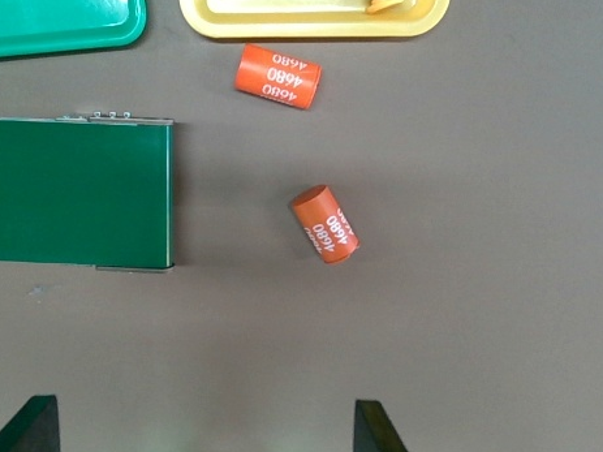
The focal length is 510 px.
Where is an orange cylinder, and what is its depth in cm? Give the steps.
Location: (317, 210)
Edge pixels: (307, 235), (343, 214)
Apparent size = √((343 - 307)² + (235 - 214)²) = 42 px
Physical size ≈ 4.5 cm
Depth = focal length × physical size / apparent size = 510 × 4.5 / 42 = 54.6 cm
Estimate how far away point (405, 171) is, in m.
0.57
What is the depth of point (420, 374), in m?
0.65
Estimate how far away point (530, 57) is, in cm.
52.9
